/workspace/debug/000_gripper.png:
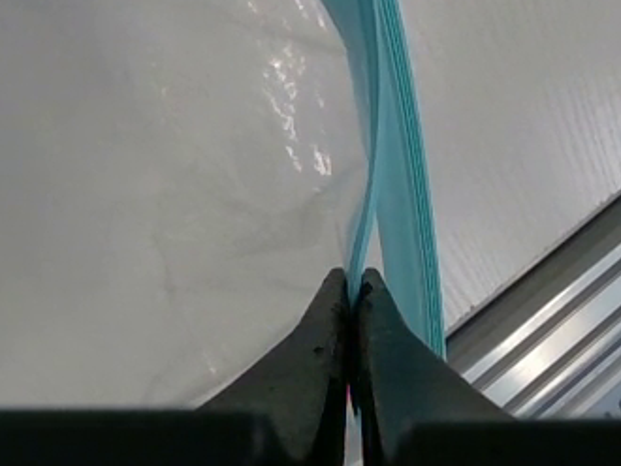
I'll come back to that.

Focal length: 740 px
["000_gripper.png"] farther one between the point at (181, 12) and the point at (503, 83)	the point at (503, 83)
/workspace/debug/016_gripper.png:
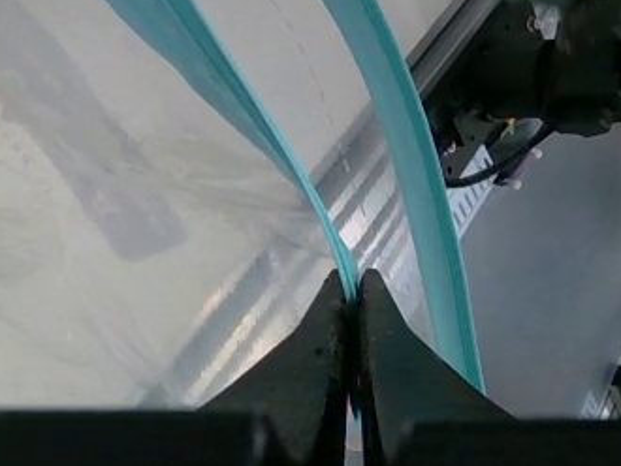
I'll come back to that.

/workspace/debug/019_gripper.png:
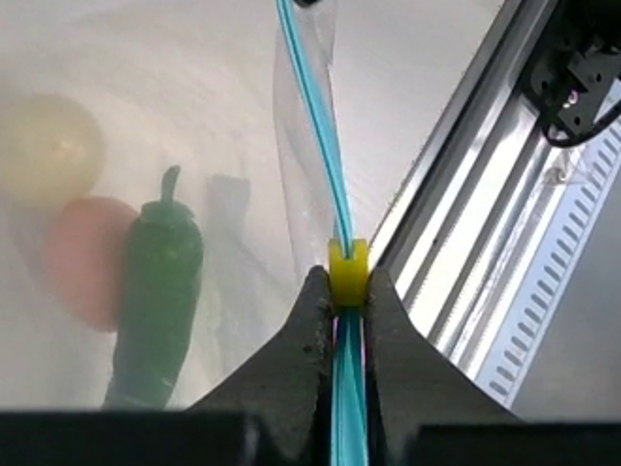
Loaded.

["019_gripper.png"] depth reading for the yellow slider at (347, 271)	14.0 centimetres
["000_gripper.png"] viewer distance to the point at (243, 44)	24.6 centimetres
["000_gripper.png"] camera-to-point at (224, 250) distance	27.5 centimetres
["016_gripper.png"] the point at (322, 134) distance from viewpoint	48.0 centimetres
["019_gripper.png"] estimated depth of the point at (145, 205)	37.5 centimetres
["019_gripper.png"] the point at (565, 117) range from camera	49.4 centimetres
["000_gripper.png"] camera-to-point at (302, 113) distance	26.5 centimetres
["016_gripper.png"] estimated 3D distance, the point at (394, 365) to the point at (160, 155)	32.0 centimetres
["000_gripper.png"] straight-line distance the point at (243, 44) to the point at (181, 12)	2.3 centimetres
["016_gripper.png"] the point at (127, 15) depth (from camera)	37.3 centimetres
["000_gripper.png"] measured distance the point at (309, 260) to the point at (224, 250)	3.4 centimetres
